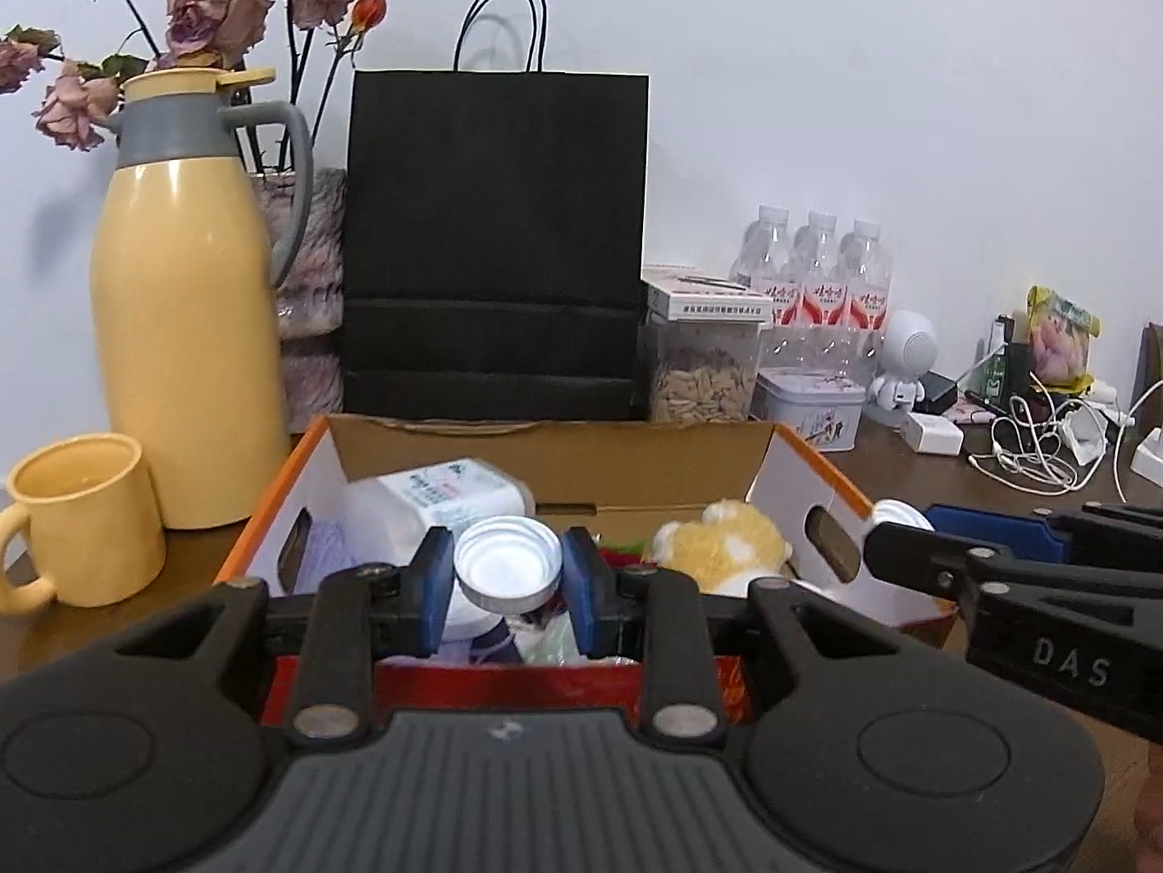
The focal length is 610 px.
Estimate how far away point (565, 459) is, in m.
0.420
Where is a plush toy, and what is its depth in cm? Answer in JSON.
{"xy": [720, 537], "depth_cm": 29.7}
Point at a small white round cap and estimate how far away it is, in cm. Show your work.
Pixel: (507, 554)
Edge pixels: (454, 558), (560, 575)
Apparent size = √((560 − 454)² + (575 − 558)²) = 107 px
Physical size ≈ 2.4 cm
Distance from the camera = focal length × physical size ÷ apparent size = 610 × 2.4 ÷ 107 = 13.7 cm
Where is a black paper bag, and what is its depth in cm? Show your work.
Pixel: (494, 243)
Edge pixels: (342, 243), (641, 250)
Apparent size = √((641 − 342)² + (250 − 243)²) = 299 px
Physical size ≈ 25.4 cm
Distance from the camera = focal length × physical size ÷ apparent size = 610 × 25.4 ÷ 299 = 51.8 cm
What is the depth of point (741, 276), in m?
0.599
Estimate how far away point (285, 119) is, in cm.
34.8
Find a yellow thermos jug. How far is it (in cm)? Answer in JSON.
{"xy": [185, 340], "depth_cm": 34.8}
